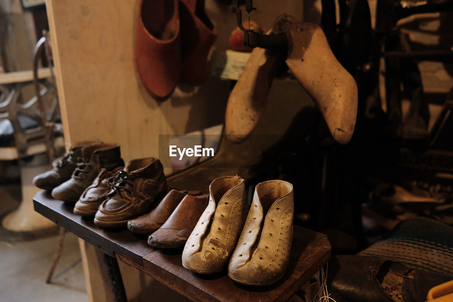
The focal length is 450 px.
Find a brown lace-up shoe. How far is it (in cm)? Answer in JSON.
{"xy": [133, 192], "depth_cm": 63.6}
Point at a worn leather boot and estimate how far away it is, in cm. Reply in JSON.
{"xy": [265, 236], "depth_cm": 52.3}
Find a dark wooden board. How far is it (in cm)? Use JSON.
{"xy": [232, 291], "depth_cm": 50.5}
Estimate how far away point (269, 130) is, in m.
0.900
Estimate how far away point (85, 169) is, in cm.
70.6
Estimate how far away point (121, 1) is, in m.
0.825
